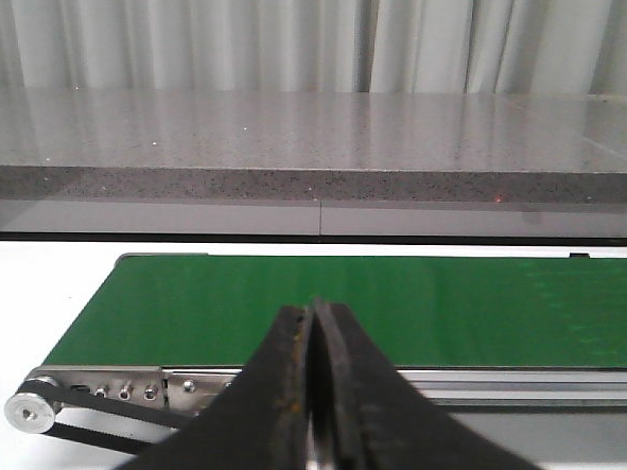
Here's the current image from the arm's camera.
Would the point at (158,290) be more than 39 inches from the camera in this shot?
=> nope
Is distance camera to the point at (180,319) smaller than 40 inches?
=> yep
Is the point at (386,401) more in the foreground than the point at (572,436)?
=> yep
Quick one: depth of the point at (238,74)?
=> 41.1 inches
